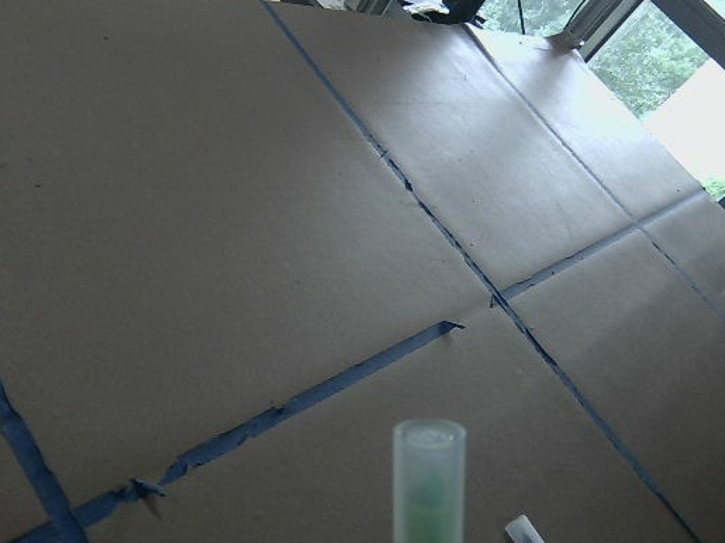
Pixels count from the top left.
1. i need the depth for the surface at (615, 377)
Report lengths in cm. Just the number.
60.2
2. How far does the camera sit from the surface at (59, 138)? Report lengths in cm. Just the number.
42.1
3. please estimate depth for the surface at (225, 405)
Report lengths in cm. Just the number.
36.4
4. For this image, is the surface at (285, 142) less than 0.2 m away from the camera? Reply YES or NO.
NO
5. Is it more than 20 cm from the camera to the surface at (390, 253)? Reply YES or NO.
YES
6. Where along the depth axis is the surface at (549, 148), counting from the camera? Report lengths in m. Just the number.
0.881
